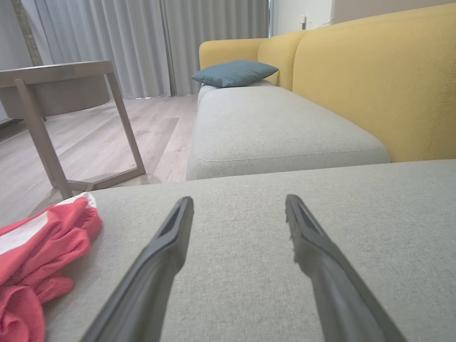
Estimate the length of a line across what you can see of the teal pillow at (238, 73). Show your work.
Physical size ≈ 64.8 cm
Edges: (191, 77), (278, 70)
Apparent size = √((278 − 191)² + (77 − 70)²) = 87 px
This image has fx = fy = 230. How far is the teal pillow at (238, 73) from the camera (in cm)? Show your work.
Depth = focal length × physical size ÷ apparent size = 230 × 64.8 ÷ 87 = 171.3 cm
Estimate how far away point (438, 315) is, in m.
0.186
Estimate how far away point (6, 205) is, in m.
1.064
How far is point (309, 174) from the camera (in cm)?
42.0
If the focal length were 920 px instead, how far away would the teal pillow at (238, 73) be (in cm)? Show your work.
Depth = focal length × physical size ÷ apparent size = 920 × 64.8 ÷ 87 = 685.2 cm
